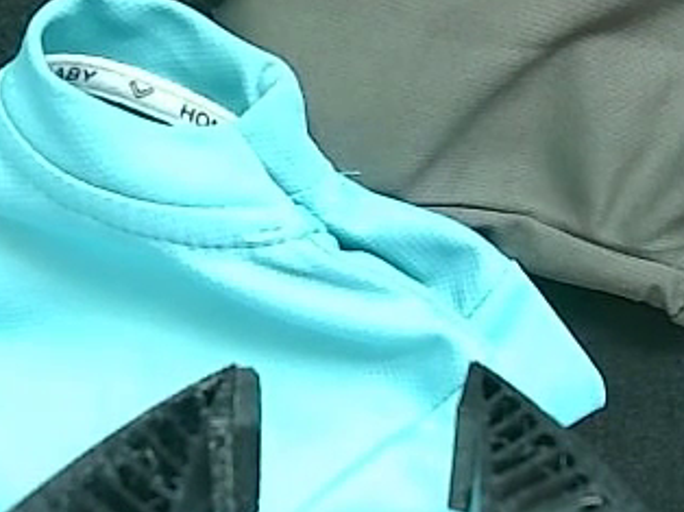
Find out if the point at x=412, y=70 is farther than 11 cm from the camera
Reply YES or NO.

YES

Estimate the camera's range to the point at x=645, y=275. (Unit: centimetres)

Roughly 24.0 cm from the viewpoint.

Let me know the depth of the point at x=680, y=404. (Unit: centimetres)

I'd estimate 27.5 cm.

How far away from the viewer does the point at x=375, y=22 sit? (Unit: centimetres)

Around 21.3 cm.

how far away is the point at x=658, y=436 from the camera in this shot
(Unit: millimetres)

275 mm.

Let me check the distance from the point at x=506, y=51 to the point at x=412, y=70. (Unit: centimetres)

Approximately 2.1 cm.

